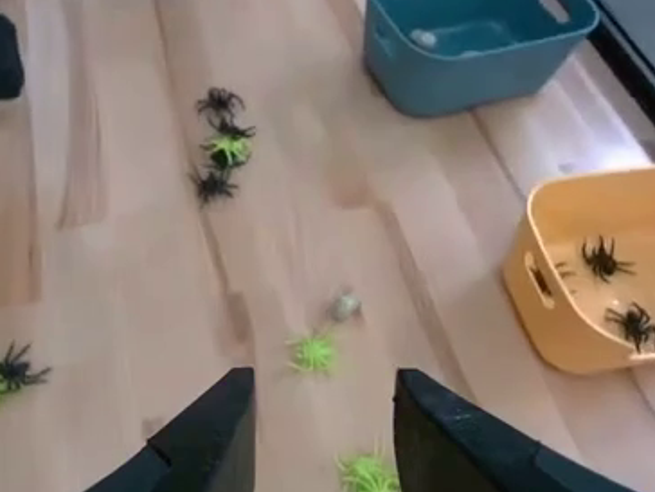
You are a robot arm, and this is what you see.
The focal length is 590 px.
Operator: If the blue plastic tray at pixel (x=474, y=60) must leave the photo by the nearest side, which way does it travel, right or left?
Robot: right
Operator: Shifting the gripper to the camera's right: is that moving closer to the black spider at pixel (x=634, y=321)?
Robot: yes
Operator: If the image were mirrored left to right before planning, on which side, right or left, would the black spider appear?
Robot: left
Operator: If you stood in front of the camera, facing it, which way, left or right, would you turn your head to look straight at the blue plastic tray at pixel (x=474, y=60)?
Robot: left
